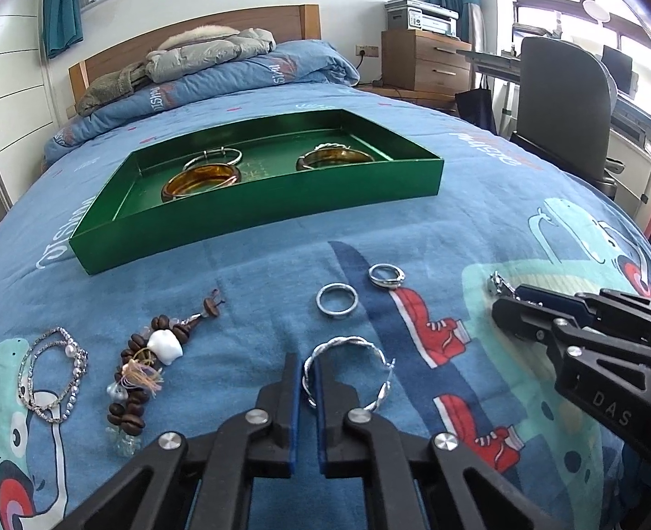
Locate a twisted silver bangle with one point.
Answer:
(372, 359)

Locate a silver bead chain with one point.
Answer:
(53, 382)

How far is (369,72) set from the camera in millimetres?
1649

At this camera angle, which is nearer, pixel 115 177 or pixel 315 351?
pixel 315 351

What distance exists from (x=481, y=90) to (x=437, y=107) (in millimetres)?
343

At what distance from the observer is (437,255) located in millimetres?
169

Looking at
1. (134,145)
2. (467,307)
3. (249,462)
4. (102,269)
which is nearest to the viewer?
(249,462)

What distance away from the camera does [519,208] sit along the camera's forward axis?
8.69 inches

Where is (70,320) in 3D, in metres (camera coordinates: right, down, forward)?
(-0.177, 0.035, 0.132)

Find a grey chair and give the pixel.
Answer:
(560, 97)

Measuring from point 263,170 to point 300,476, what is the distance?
0.844 feet

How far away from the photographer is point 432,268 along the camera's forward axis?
16.2 cm

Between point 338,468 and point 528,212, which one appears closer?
point 338,468

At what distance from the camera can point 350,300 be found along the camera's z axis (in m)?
0.144

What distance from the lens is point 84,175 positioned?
38.7cm

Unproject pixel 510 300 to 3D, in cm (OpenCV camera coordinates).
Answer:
(10.1, 1.7, 12.8)

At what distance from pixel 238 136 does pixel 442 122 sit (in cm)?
39.6

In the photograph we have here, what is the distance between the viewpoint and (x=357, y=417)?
74 millimetres

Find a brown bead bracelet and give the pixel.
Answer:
(147, 368)

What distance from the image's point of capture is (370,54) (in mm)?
1557

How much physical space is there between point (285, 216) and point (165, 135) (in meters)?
0.491

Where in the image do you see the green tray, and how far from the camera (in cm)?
(266, 207), 18.7 cm
